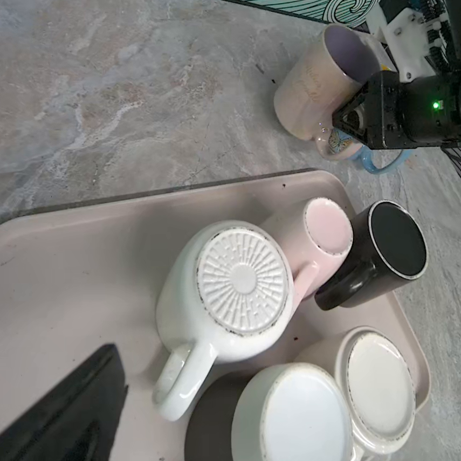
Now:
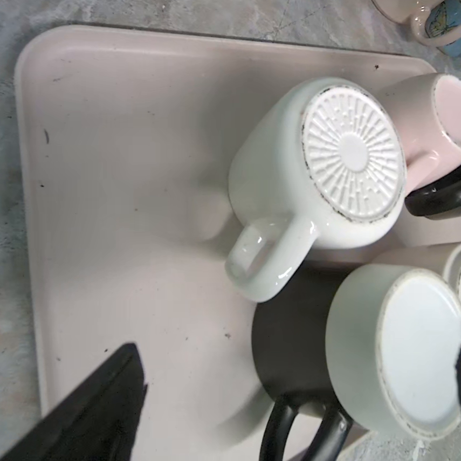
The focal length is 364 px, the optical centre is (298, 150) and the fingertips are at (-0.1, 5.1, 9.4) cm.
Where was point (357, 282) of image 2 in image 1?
[252, 387]
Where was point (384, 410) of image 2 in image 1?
out of view
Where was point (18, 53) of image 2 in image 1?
out of view
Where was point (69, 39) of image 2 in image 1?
[14, 228]
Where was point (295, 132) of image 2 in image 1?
[191, 275]
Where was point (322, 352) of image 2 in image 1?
[231, 454]
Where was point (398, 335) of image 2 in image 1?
[281, 425]
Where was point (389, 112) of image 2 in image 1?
[275, 237]
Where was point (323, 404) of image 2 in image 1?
out of view
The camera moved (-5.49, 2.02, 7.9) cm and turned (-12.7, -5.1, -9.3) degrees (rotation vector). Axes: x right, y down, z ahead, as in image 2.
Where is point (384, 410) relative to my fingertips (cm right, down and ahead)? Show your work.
Match in image 1: out of view, so can't triangulate
Depth ≈ 15.3 cm
Right of the camera ≈ 3.6 cm
Down from the camera ≈ 10.2 cm
Offset = (right, down, depth) - fingertips = (3.6, 10.2, 15.3) - (-0.1, 5.1, 9.4) = (3.7, 5.1, 5.9) cm
Between the fingers? no
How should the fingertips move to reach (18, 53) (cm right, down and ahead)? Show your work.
Match in image 1: out of view, so can't triangulate
Depth ≈ 20.5 cm
Right of the camera ≈ -15.8 cm
Down from the camera ≈ -5.2 cm
Offset = (right, down, depth) - fingertips = (-15.8, -5.2, 20.5) - (-0.1, 5.1, 9.4) = (-15.7, -10.3, 11.1) cm
Between the fingers? no
